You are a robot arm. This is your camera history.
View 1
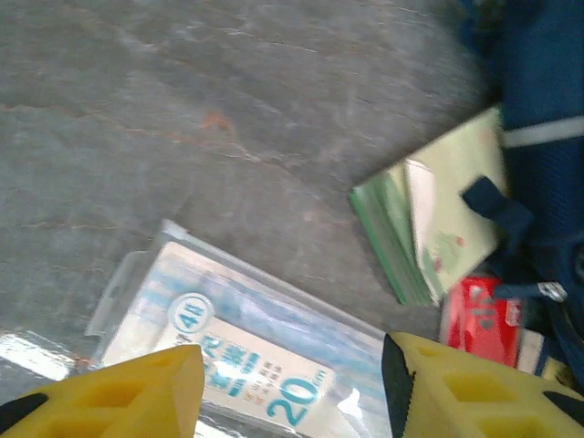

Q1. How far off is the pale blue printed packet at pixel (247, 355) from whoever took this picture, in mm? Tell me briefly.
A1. 212 mm from the camera.

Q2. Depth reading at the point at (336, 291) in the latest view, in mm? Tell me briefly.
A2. Close to 237 mm.

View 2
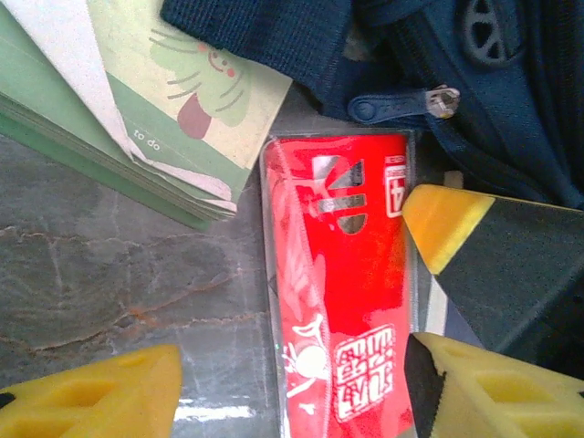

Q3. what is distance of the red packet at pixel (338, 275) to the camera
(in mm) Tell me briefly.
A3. It's roughly 146 mm from the lens.

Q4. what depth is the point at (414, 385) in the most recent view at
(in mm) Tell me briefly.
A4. It's 88 mm away.

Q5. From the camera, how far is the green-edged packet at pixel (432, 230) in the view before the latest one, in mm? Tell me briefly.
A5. Its depth is about 231 mm.

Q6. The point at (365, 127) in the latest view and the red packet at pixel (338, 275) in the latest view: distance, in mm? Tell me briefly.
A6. They're about 63 mm apart.

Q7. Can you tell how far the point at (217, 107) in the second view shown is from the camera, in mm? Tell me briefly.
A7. The camera is 93 mm from the point at (217, 107) in the second view shown.

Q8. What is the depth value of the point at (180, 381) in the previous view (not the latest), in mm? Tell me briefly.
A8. It's 76 mm away.

